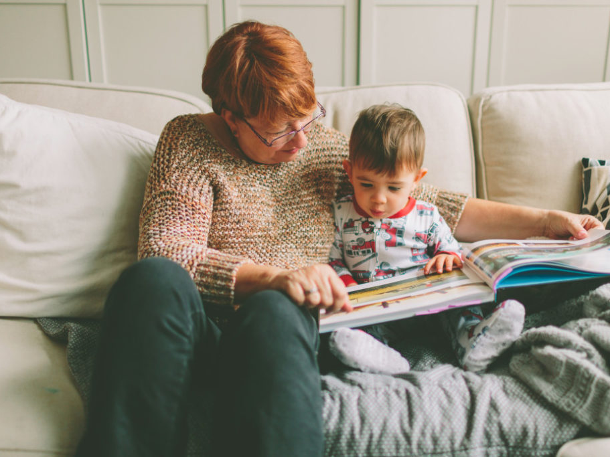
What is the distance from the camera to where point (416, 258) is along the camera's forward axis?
114 centimetres

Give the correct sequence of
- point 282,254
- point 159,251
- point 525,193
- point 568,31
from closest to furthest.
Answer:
point 159,251
point 282,254
point 525,193
point 568,31

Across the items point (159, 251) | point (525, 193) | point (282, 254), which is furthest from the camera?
point (525, 193)

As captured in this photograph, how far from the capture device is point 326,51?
2207mm

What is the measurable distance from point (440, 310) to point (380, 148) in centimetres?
38

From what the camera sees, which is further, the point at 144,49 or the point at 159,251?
the point at 144,49

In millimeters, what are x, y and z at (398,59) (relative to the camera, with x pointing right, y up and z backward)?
(428, 779, -2167)

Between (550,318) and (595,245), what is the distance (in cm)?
17

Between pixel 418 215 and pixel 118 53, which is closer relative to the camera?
pixel 418 215

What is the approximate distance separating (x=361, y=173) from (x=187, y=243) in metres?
0.42

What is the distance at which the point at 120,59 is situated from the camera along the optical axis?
2254 millimetres

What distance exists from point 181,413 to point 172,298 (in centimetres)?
17

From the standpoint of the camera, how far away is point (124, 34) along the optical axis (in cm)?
222

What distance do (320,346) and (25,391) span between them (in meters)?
0.55

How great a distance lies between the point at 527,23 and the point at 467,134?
1.10 metres

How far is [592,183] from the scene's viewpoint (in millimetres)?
1237

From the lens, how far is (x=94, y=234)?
1.07 metres

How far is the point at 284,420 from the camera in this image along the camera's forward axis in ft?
2.19

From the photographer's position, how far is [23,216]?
40.6 inches

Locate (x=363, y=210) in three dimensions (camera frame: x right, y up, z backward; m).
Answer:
(0.14, 0.04, -1.15)

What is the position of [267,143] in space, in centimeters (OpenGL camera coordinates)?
(-8, 18, -99)

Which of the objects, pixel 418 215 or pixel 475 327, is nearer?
pixel 475 327

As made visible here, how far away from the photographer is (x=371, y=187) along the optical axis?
1081mm
